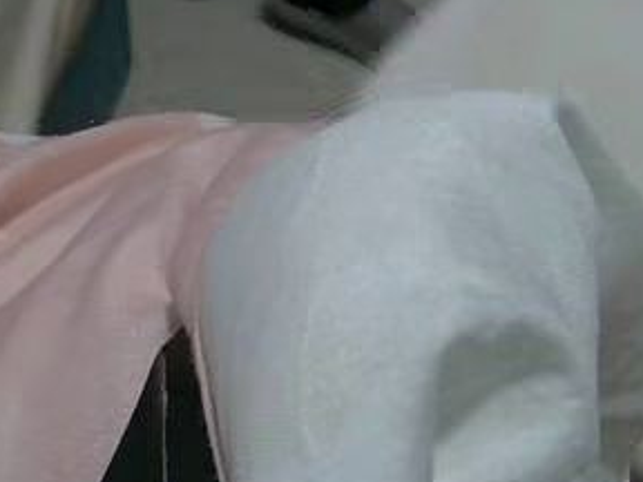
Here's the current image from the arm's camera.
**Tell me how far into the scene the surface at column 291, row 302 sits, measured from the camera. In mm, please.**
72 millimeters

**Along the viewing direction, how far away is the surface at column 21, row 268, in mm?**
168 millimeters

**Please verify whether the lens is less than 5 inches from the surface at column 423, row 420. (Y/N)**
Y

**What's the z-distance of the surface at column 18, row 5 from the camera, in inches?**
30 inches

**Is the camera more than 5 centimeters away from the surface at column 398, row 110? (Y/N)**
Y

